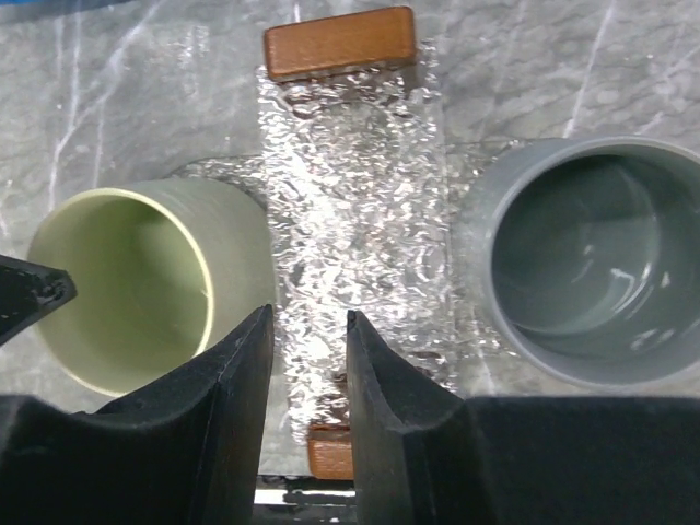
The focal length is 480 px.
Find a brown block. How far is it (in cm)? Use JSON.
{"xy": [338, 44], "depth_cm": 18.0}
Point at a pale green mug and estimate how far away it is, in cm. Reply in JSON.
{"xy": [158, 243], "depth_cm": 26.8}
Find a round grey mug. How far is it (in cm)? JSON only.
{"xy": [615, 256], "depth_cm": 24.3}
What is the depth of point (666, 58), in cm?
22.7
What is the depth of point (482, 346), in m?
0.264
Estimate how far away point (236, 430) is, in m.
0.091
